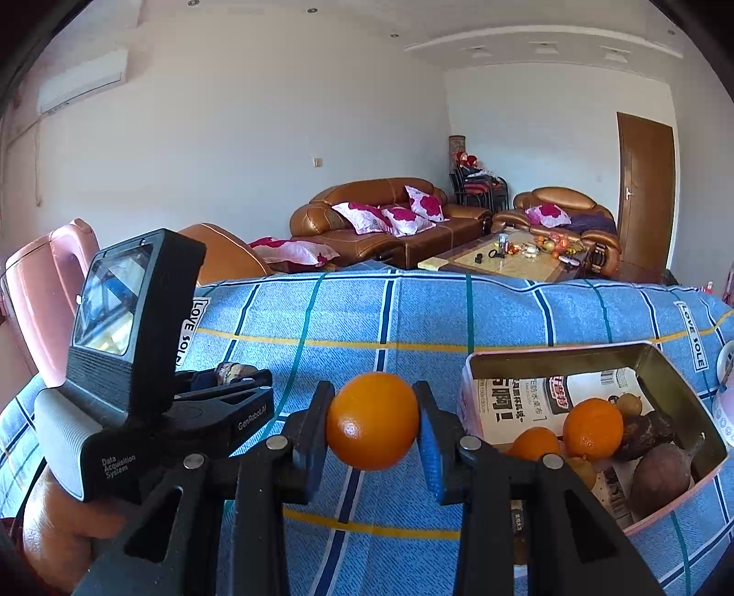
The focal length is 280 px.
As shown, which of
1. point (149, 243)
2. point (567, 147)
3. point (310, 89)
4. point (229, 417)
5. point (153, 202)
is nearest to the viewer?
point (149, 243)

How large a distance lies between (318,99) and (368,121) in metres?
0.692

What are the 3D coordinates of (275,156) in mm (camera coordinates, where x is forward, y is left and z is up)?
(2089, 824, 1395)

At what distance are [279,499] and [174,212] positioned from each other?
2.297m

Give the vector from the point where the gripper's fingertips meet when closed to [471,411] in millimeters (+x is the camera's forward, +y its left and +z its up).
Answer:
(23, -59, -20)

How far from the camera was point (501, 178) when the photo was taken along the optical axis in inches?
136.75

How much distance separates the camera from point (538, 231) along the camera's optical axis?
2493 millimetres

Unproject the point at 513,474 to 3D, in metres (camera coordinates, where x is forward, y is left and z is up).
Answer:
(0.062, -0.040, -0.044)

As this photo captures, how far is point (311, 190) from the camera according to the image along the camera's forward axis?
2.448 metres

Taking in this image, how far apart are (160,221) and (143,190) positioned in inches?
11.48

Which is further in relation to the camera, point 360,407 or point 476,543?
point 360,407

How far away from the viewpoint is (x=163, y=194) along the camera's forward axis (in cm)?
152.8

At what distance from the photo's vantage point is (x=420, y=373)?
236 mm

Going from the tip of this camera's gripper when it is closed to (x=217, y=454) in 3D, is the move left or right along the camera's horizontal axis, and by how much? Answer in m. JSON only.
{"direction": "left", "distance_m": 0.067}

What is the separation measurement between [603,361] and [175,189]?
2.393 m

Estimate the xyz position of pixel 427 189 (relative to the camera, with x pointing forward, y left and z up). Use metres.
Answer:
(3.109, -0.695, 1.519)

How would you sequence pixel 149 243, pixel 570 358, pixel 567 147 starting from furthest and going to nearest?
pixel 567 147, pixel 570 358, pixel 149 243

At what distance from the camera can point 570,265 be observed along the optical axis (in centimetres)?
135.8

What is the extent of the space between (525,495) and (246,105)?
8.808ft

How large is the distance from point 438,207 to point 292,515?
3169mm

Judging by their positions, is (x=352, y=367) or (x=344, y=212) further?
(x=344, y=212)

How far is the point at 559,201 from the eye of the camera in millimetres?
2722

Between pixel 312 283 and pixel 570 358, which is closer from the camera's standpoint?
pixel 570 358

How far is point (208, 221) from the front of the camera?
6.135ft

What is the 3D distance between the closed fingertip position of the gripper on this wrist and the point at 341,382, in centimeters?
11.3

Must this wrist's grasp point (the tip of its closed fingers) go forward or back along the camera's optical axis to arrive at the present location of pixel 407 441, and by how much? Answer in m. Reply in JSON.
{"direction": "back", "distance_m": 0.036}

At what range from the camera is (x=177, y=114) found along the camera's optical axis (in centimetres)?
134.6
